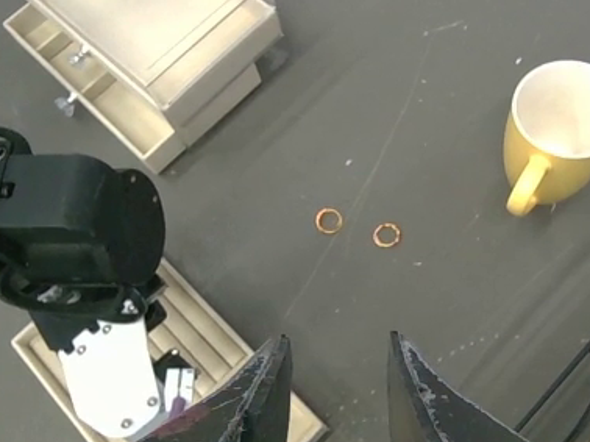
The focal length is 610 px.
Input: Do I correct left or right to get aligned with the yellow mug at (568, 122)? Use a full sentence.
Output: To center on the yellow mug at (568, 122), the arm must translate right.
Input: Robot, how far forward along the approach axis is the yellow mug at (568, 122) from your fingertips in inches? Use a full sentence.
Output: The remaining forward travel before the fingers are even with the yellow mug at (568, 122) is 12.2 inches.
